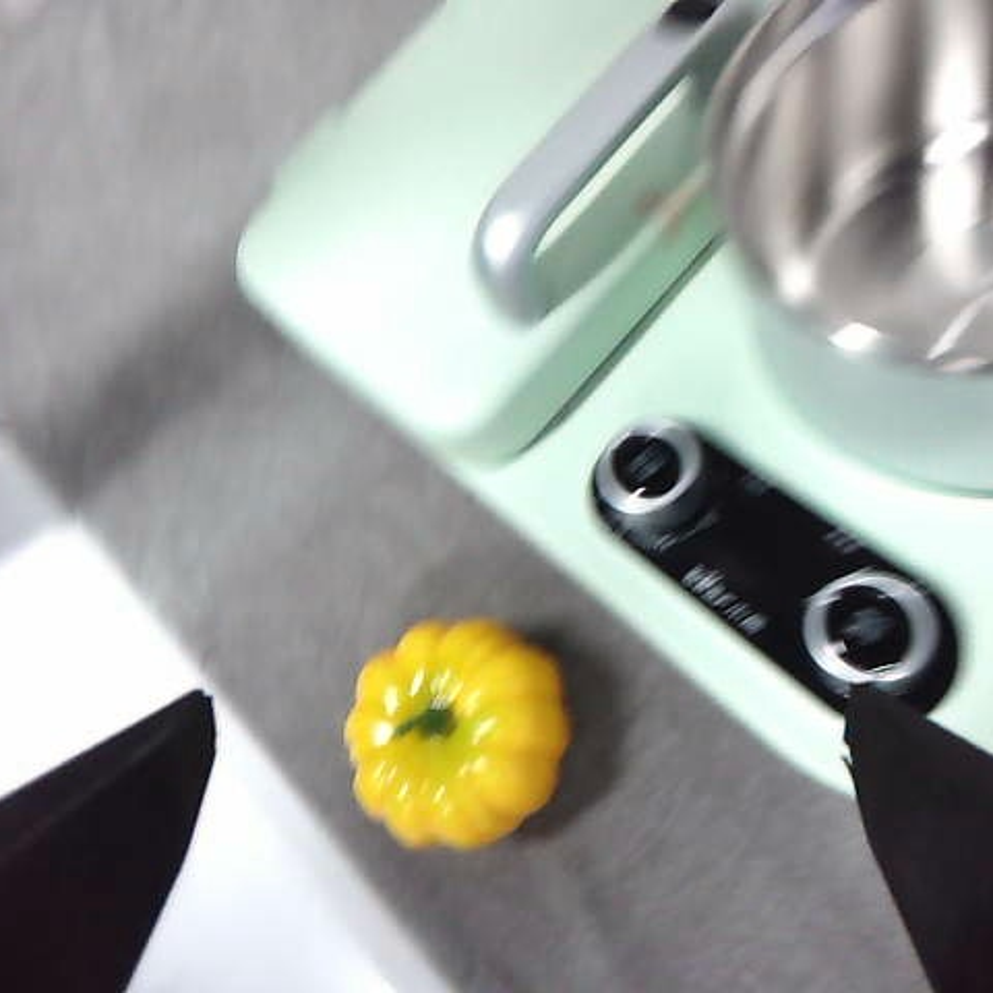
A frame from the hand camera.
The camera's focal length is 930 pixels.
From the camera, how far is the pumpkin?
Around 31.8 cm
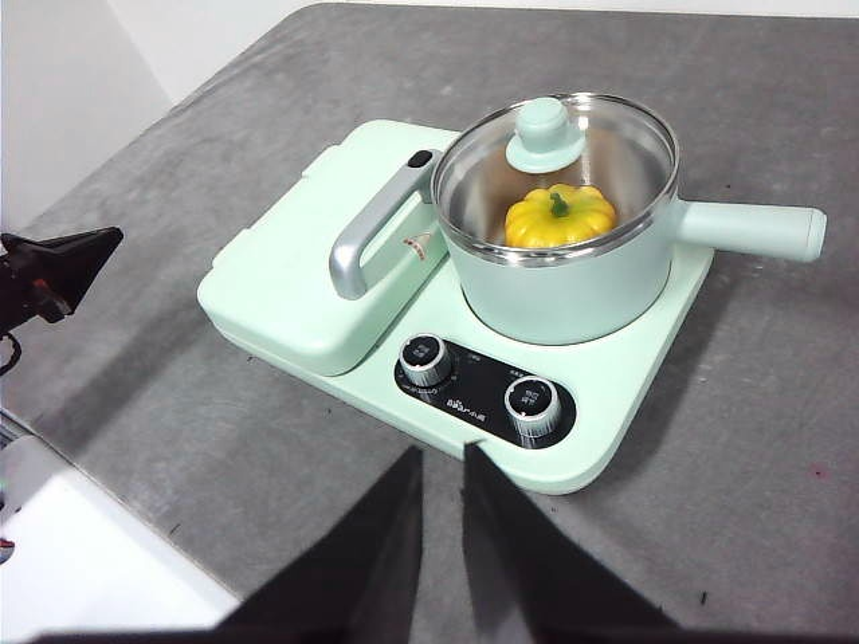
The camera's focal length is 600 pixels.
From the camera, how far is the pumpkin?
Around 41.7 cm
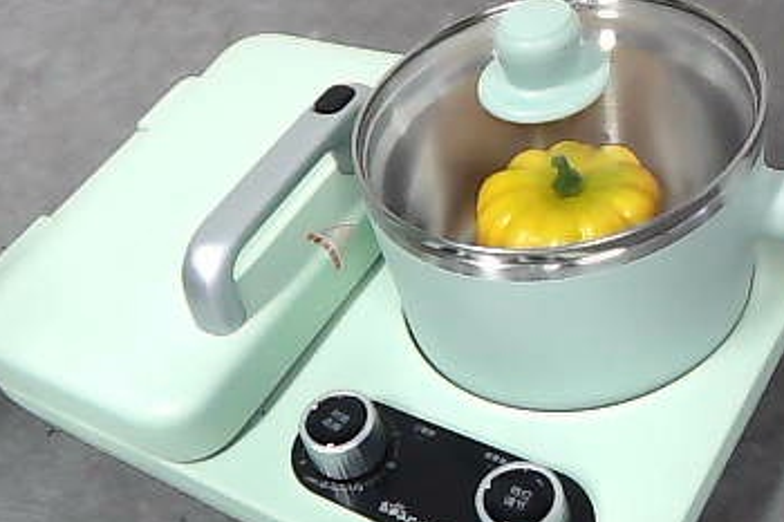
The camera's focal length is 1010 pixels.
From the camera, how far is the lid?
Around 36.8 cm
